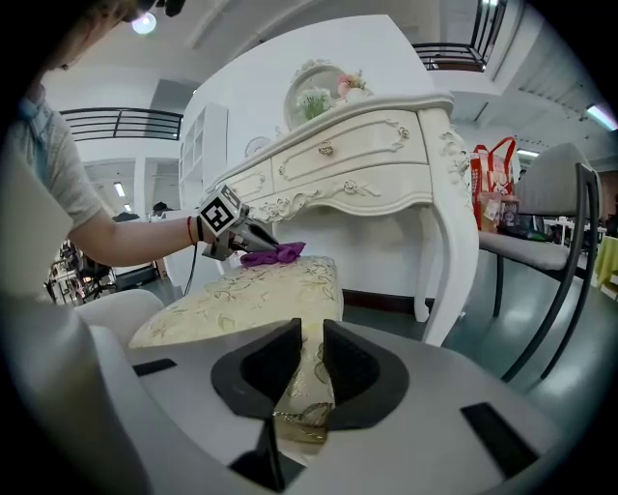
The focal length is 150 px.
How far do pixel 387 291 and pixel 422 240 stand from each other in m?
0.332

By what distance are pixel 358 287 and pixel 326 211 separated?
0.475 meters

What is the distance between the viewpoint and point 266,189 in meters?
0.446

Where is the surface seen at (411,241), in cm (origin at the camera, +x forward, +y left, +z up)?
(60.4, -46.4, 3.4)

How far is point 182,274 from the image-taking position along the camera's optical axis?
1.032 m

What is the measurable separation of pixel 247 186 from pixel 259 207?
0.337 ft

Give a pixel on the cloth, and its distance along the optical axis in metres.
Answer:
(275, 255), 0.331 metres

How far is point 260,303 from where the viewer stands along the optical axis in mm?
153

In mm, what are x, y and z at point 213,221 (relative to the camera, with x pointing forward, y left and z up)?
(250, 191, 52)

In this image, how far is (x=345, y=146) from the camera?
0.896 ft

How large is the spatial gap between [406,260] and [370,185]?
0.536m

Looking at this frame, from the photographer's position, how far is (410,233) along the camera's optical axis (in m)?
0.601

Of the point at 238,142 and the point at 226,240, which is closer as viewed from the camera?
the point at 226,240

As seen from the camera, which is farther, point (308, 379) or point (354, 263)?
point (354, 263)

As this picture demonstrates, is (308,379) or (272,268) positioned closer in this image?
(308,379)

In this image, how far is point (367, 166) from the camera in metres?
0.260

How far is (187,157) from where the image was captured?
1.304 meters

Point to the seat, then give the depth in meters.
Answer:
(241, 295), 0.174 meters

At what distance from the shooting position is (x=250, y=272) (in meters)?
0.272
